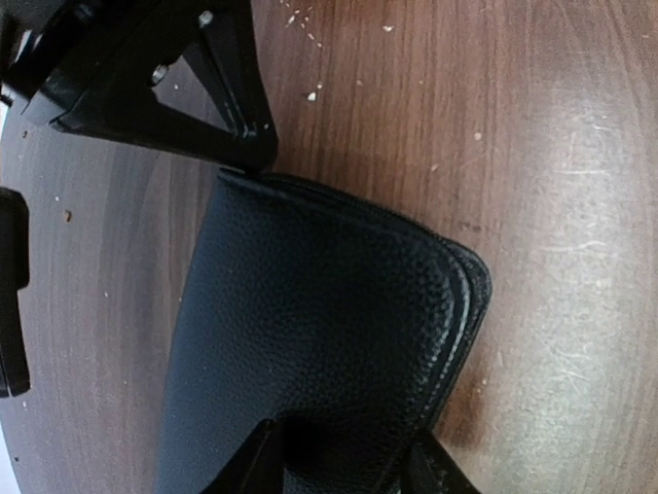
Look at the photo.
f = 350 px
[request] What's the depth to the point at column 560, row 51 in centimeters? Return JSON.
[reply] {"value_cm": 9.9}
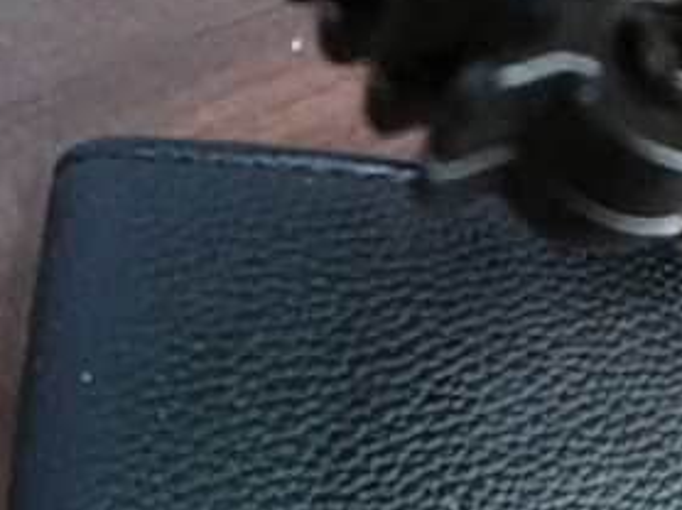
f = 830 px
[request] What's the depth to the point at column 114, row 464 in centimeters? Return JSON.
[reply] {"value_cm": 9.9}
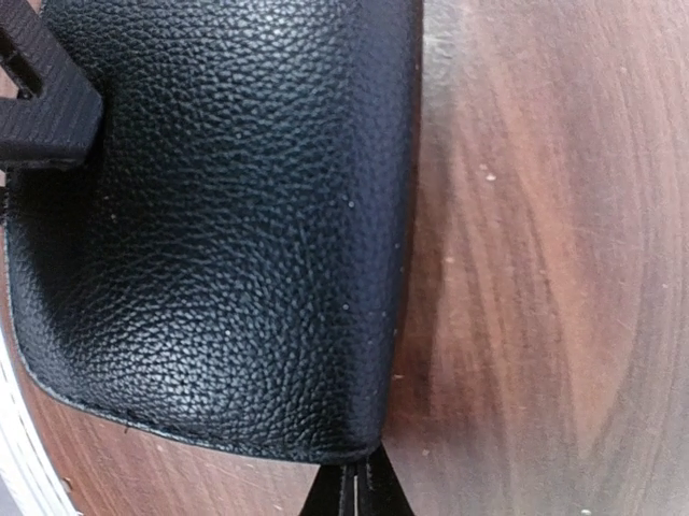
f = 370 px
[request] What's the depth to the point at column 354, row 166 in centimeters? Return JSON.
[reply] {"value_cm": 7.6}
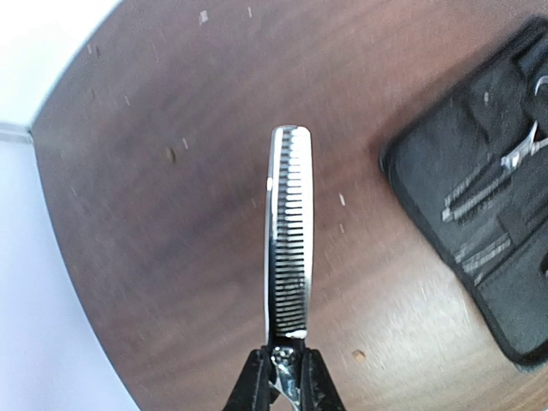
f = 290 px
[request] What's the depth to the point at column 366, row 181 in centimeters? Return JSON.
[reply] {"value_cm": 20.8}
